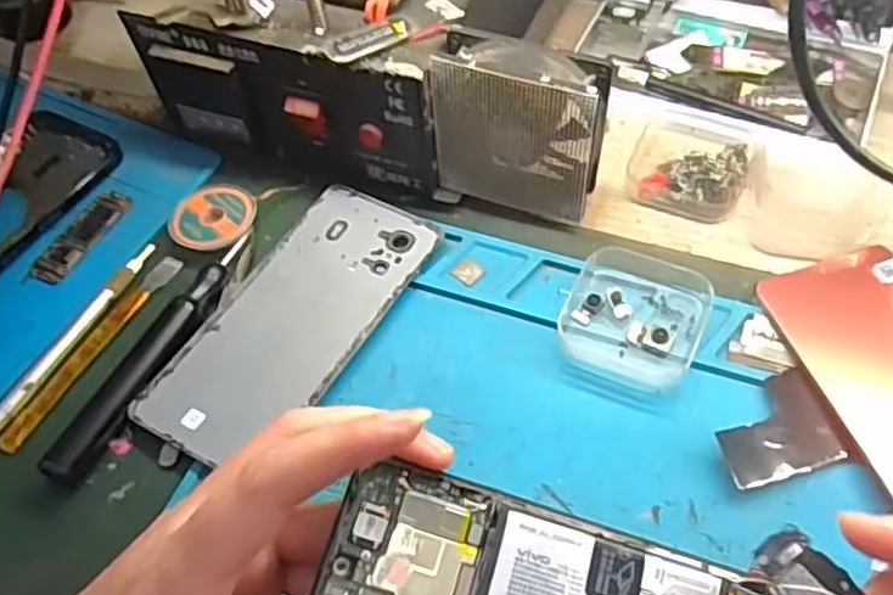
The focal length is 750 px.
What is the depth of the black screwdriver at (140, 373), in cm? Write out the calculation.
Edges: (250, 232), (53, 483)
Actual size across the line of sight ≈ 15.0 cm
Size in pixels = √((250 - 53)² + (483 - 232)²) = 319 px
Depth = focal length × actual size / size in pixels = 750 × 15.0 / 319 = 35.3 cm
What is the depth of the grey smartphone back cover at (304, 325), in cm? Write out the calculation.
Edges: (398, 210), (179, 451)
Actual size across the line of sight ≈ 15.8 cm
Size in pixels = √((398 - 179)² + (451 - 210)²) = 326 px
Depth = focal length × actual size / size in pixels = 750 × 15.8 / 326 = 36.3 cm
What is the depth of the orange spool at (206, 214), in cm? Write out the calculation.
Edges: (169, 220), (254, 220)
Actual size across the line of sight ≈ 4.6 cm
Size in pixels = 254 - 169 = 85 px
Depth = focal length × actual size / size in pixels = 750 × 4.6 / 85 = 40.6 cm
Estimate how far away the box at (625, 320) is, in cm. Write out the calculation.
Edges: (566, 300), (700, 345)
Actual size across the line of sight ≈ 6.6 cm
Size in pixels = √((700 - 566)² + (345 - 300)²) = 141 px
Depth = focal length × actual size / size in pixels = 750 × 6.6 / 141 = 35.1 cm
